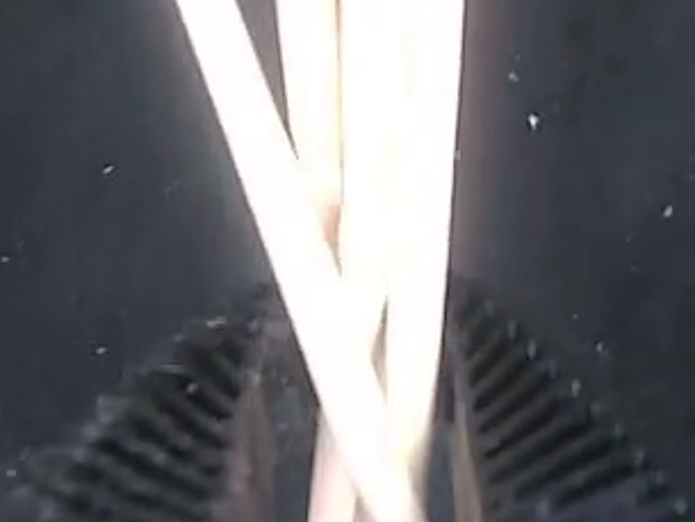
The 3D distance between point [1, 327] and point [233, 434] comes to 12.3 centimetres.
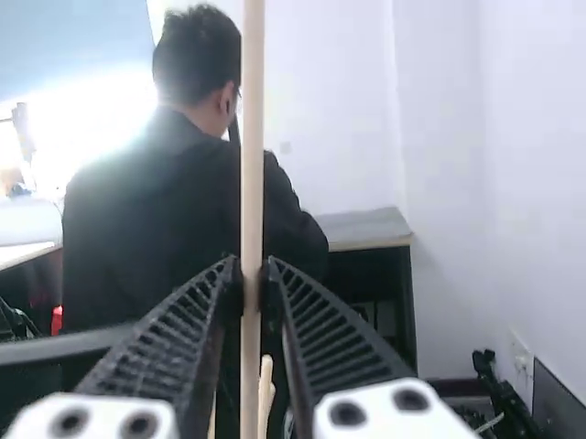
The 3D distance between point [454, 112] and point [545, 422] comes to 88.1 centimetres.
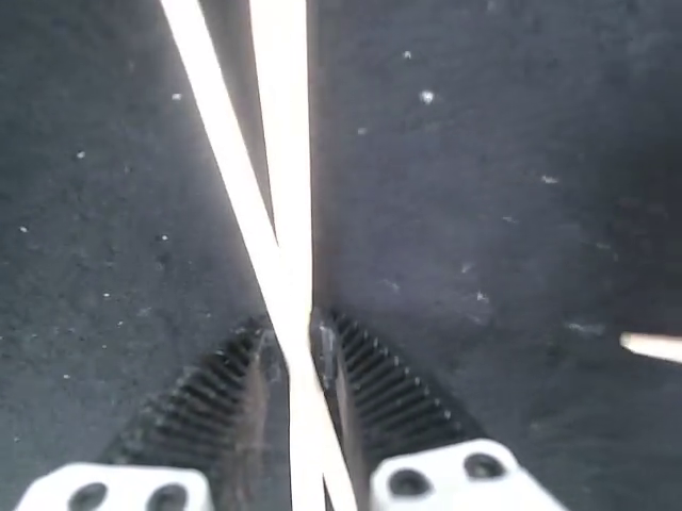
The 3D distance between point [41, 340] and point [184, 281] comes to 5.3 centimetres.
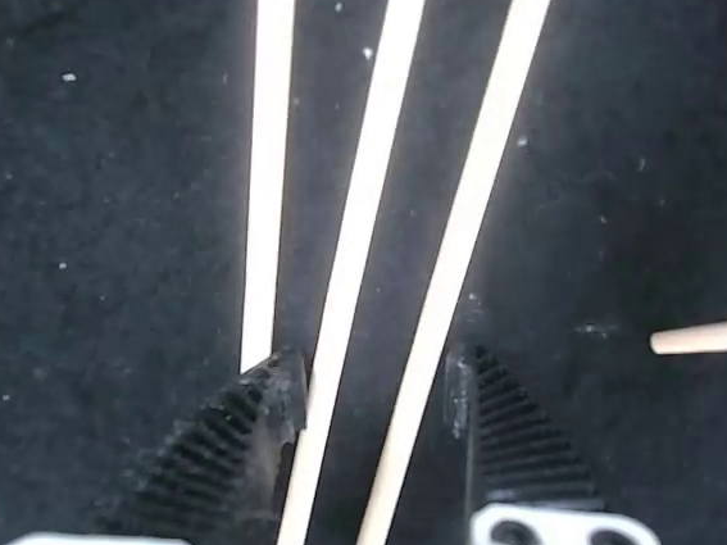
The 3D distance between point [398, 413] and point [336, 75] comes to 7.4 centimetres.
